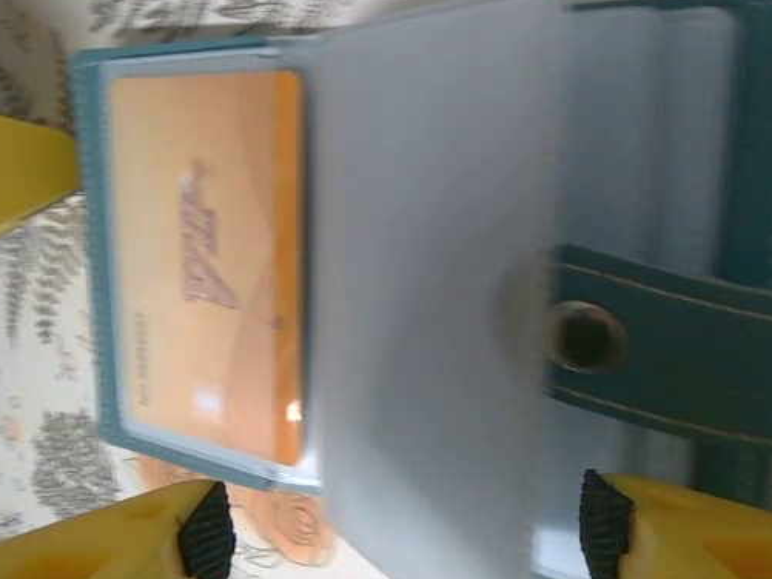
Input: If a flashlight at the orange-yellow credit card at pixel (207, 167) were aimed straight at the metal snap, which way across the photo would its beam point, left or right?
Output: right
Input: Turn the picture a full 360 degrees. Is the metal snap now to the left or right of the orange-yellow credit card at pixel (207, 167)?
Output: right
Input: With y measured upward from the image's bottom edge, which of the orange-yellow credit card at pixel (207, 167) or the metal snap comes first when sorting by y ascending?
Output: the metal snap
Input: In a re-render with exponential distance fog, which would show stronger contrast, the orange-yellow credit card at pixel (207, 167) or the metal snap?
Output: the metal snap
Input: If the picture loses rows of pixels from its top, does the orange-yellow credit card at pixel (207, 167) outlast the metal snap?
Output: no
